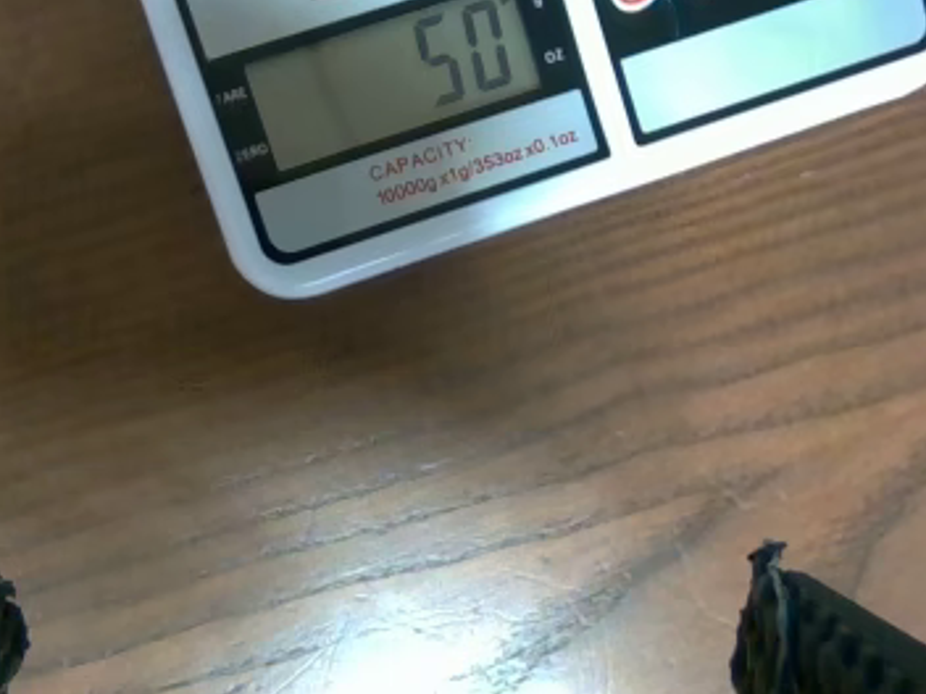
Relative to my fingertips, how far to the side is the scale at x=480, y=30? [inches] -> It's 0.7 in to the right.
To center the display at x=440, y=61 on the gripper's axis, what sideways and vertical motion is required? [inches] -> You'd move 0.4 in to the right and 1.8 in up.
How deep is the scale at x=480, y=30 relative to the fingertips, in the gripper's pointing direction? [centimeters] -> Estimated 9.1 cm.
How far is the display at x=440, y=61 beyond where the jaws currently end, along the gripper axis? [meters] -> It's 0.088 m.
